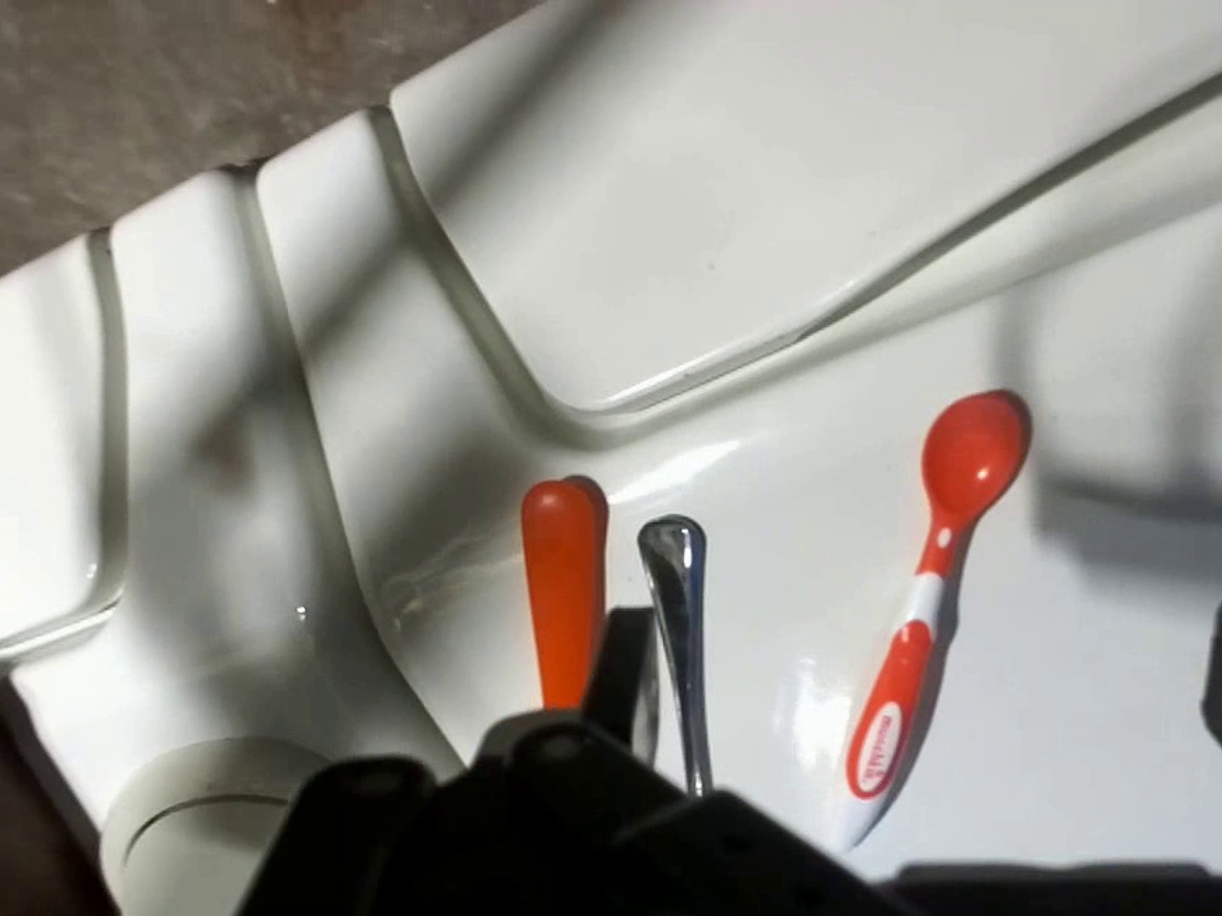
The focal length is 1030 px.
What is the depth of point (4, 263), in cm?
139.4
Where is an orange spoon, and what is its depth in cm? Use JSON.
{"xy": [565, 503], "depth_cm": 31.1}
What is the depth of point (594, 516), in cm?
31.2
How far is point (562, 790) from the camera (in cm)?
10.6
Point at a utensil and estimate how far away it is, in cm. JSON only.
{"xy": [978, 440], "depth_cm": 28.3}
